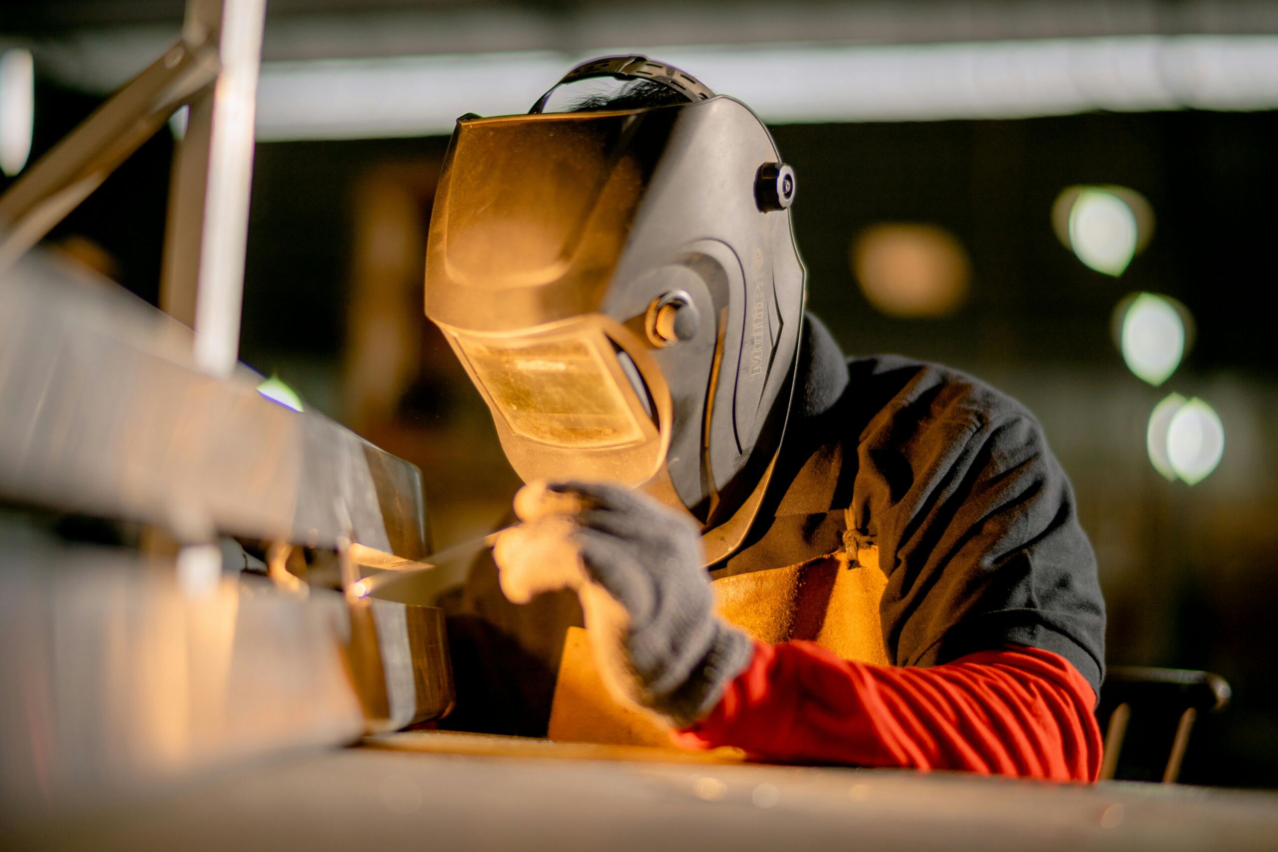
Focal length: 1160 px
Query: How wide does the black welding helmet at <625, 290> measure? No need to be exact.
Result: 23cm
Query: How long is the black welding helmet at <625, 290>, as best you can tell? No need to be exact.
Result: 32cm
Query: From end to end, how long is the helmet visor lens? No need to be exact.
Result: 13cm
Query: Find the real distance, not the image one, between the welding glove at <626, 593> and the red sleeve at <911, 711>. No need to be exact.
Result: 18cm
